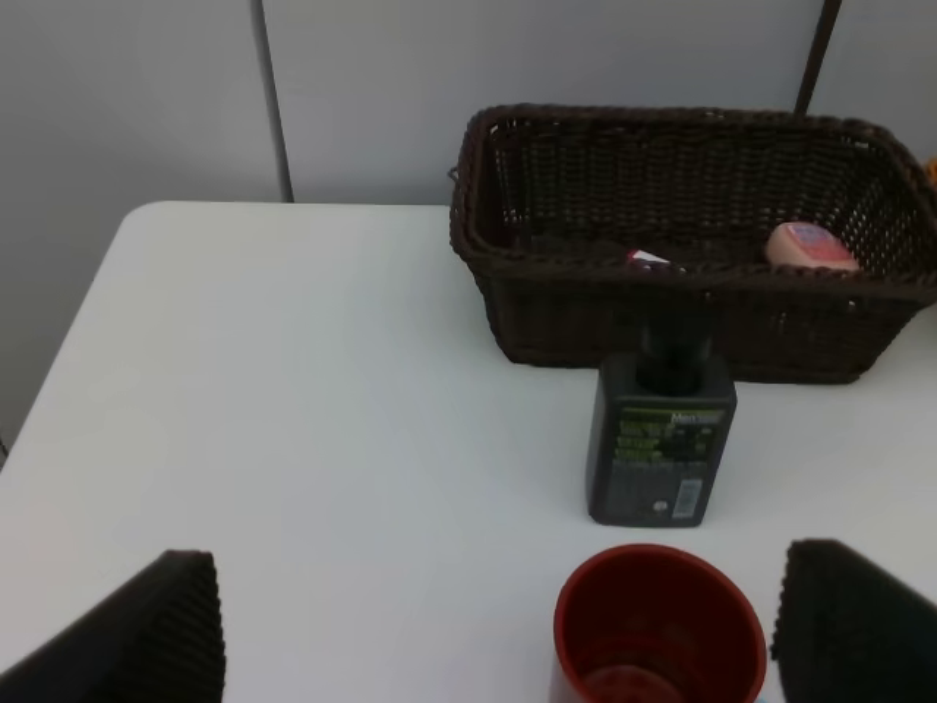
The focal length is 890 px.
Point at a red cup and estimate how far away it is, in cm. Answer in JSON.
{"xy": [655, 626], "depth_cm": 42.0}
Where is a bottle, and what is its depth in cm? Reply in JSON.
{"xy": [665, 399], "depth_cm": 43.3}
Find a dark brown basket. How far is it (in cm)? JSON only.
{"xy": [564, 189], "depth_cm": 67.3}
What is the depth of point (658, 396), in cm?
43.4
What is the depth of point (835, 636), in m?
0.099
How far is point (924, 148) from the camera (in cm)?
73.7
